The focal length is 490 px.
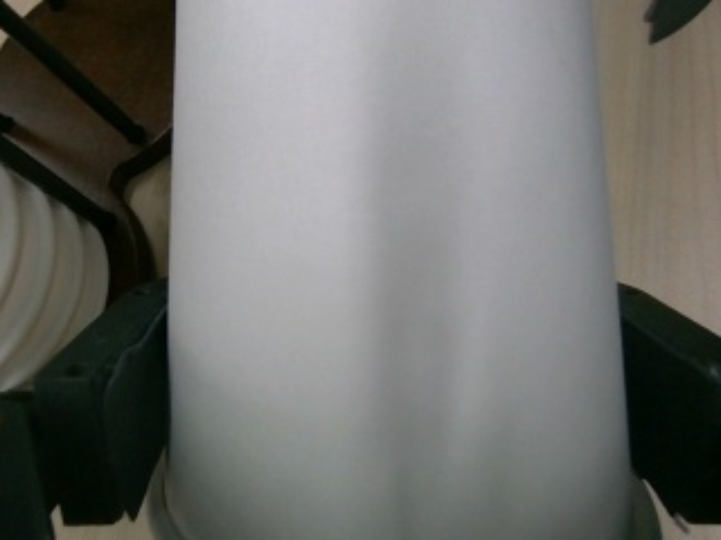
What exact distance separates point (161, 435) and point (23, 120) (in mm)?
183

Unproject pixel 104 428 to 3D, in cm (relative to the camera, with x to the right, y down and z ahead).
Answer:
(-3.3, 2.1, 6.1)

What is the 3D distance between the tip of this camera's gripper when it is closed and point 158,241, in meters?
0.11

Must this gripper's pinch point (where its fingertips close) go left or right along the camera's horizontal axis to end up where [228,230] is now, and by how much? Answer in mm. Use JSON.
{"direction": "left", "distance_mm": 20}

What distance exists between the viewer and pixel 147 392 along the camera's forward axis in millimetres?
73

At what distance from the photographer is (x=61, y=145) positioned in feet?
0.62

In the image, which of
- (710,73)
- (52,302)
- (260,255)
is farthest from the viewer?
(710,73)

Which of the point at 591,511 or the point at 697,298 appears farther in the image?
the point at 697,298

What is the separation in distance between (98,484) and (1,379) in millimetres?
102

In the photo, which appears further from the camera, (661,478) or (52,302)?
(52,302)

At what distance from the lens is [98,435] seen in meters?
0.06

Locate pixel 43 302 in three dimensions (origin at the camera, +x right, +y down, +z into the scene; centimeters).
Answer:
(-9.5, 1.0, 14.0)

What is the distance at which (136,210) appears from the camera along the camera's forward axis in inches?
7.46

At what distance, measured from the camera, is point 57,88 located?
0.652 ft

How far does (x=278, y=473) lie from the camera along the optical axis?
0.198 ft

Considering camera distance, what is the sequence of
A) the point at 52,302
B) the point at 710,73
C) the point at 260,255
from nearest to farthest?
1. the point at 260,255
2. the point at 52,302
3. the point at 710,73

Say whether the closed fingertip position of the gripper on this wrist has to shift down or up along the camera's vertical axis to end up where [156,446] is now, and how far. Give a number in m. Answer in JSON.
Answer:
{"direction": "down", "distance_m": 0.021}

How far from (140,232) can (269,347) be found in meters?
0.14

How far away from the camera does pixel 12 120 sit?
0.643 feet

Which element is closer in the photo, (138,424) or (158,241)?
(138,424)

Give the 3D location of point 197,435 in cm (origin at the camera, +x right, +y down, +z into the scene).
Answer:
(-2.3, 2.3, 6.7)

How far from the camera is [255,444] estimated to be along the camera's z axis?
6.1 centimetres

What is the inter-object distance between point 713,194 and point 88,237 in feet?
0.68

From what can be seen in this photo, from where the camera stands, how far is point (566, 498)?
0.06 metres

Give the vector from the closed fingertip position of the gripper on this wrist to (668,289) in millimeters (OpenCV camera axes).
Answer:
(92, -2, 42)

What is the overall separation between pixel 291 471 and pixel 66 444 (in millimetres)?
30

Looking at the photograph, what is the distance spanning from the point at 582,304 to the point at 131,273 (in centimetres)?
15.2
